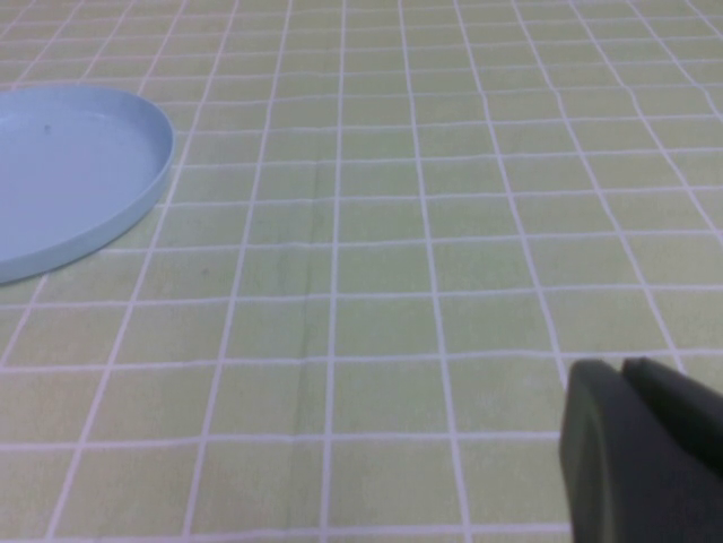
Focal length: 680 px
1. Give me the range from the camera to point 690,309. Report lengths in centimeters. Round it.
Around 31 centimeters.
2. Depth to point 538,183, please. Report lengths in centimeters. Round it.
38 centimeters from the camera.
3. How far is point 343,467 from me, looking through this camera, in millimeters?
Close to 249 millimeters.
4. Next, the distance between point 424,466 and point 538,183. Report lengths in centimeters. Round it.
Approximately 19 centimeters.
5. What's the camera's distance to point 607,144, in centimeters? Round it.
Roughly 41 centimeters.
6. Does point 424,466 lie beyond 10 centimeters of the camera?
Yes
